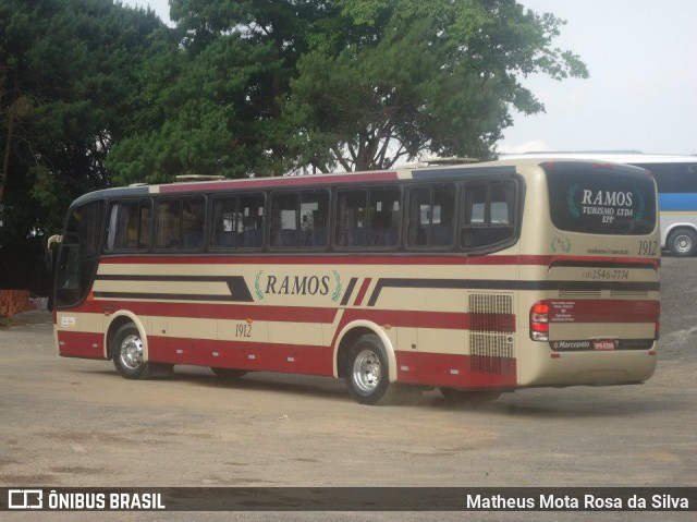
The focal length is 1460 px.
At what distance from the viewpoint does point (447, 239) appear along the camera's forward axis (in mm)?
18594

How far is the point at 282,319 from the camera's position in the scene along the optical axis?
21.0 meters

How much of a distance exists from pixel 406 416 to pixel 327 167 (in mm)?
27890

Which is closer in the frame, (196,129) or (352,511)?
(352,511)

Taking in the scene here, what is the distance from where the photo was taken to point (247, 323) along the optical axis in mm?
21562

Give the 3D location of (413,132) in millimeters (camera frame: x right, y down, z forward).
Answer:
(2065, -4095, 46625)

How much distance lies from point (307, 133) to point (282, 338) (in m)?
24.6

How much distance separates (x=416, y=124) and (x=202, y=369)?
2080 centimetres

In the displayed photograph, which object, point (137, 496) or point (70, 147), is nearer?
point (137, 496)

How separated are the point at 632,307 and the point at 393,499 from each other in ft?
28.1

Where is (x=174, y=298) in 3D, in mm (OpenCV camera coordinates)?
(-2710, 578, 22828)

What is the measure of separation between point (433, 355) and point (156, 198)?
6.66 metres

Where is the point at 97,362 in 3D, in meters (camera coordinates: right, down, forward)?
(-4.83, 1.95, 28.14)

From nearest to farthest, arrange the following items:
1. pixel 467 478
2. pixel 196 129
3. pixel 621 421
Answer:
1. pixel 467 478
2. pixel 621 421
3. pixel 196 129

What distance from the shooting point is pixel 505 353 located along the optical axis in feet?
58.0

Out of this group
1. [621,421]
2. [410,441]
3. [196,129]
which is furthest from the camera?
[196,129]

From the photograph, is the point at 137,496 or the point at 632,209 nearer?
the point at 137,496

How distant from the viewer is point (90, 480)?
1141 cm

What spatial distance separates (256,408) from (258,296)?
308 centimetres

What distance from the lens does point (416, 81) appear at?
4562 cm

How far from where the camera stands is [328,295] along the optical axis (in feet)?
66.4

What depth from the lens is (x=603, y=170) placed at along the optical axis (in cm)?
1831

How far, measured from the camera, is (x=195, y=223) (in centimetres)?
2259
